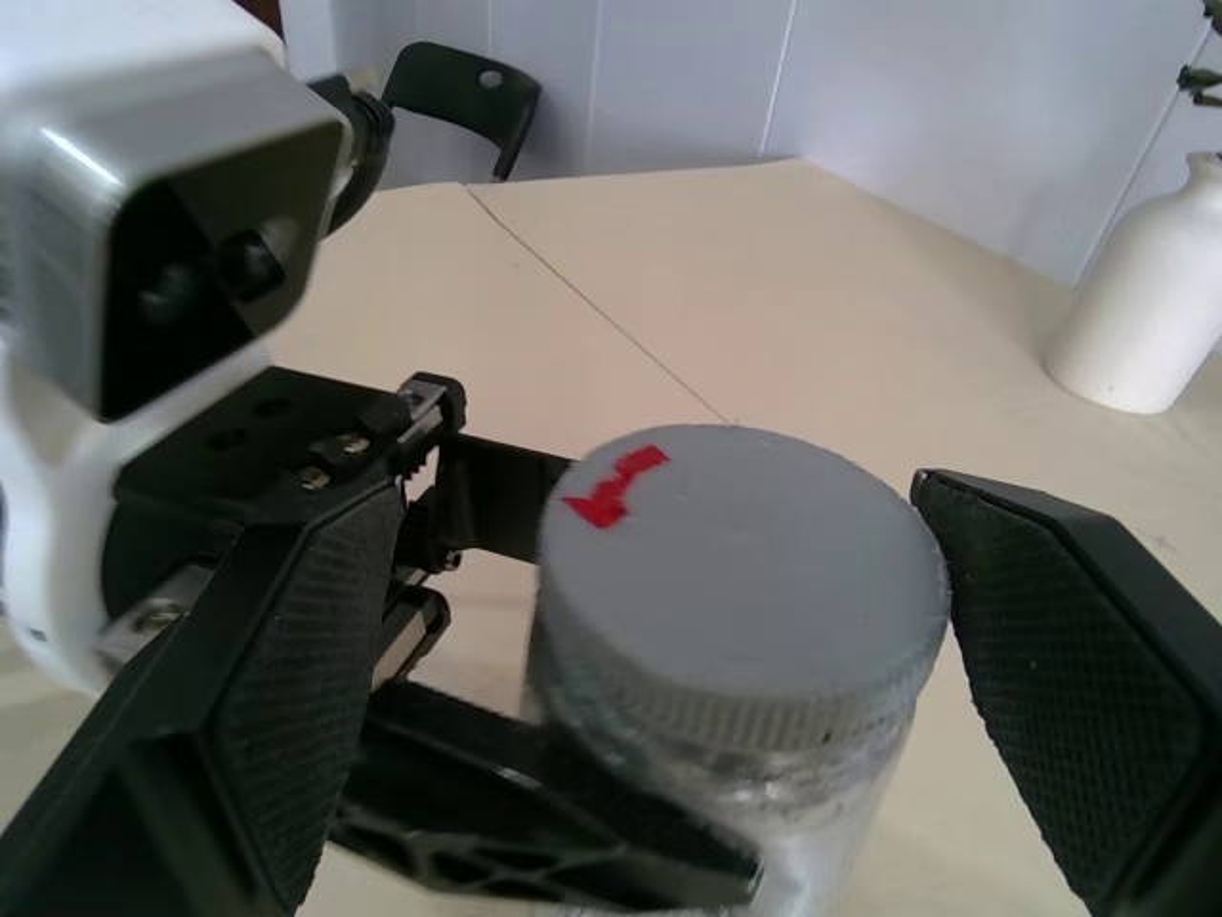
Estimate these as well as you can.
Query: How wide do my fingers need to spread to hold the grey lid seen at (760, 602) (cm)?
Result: 4.5 cm
